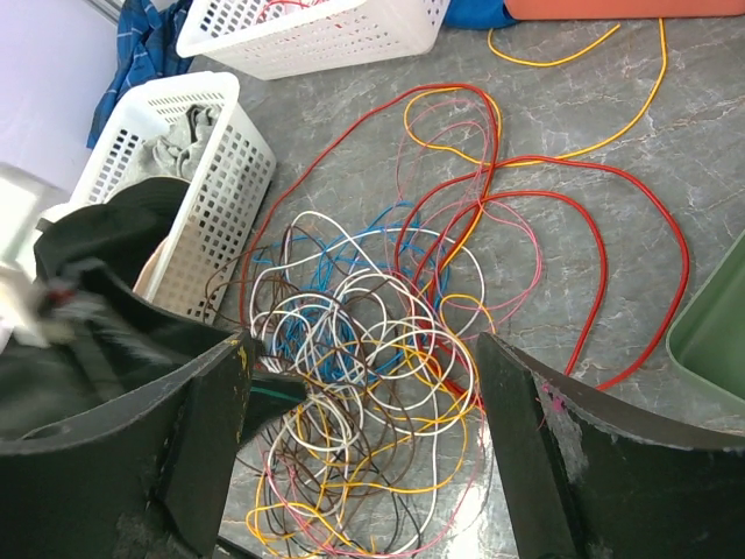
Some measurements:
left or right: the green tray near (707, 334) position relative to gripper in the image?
right

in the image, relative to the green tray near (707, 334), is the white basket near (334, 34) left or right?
left

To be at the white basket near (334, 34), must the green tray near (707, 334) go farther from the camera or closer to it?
farther

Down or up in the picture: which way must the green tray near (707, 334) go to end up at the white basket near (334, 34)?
up

